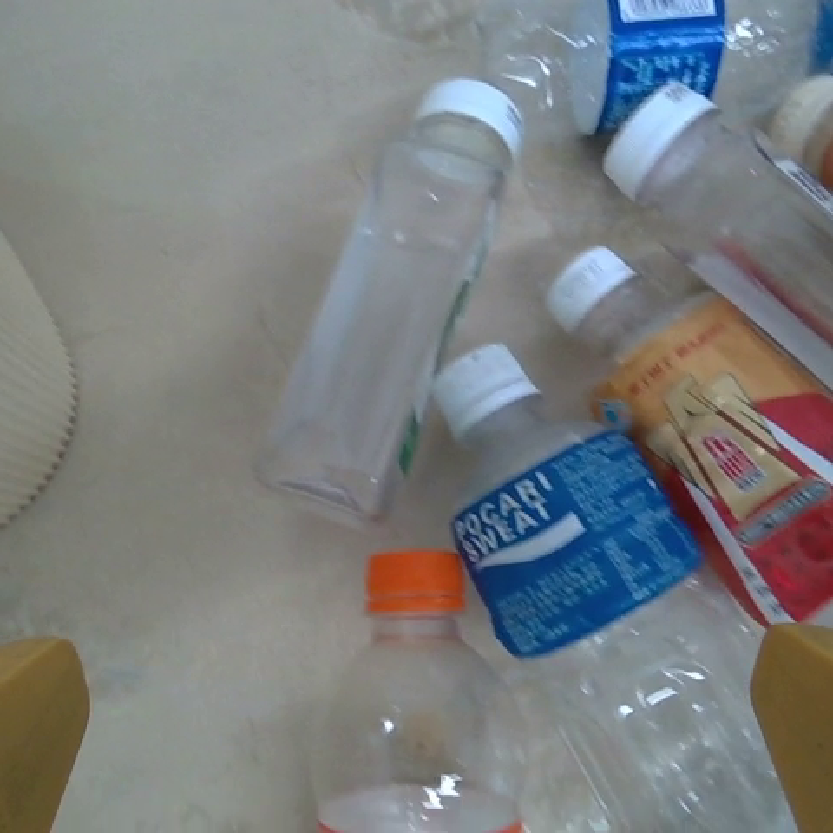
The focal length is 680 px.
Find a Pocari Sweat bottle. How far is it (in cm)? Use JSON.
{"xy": [587, 573], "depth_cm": 17.8}
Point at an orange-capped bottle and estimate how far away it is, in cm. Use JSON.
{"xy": [417, 695], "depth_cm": 19.0}
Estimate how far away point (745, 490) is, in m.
0.190
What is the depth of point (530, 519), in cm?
18.4
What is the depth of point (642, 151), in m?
0.234
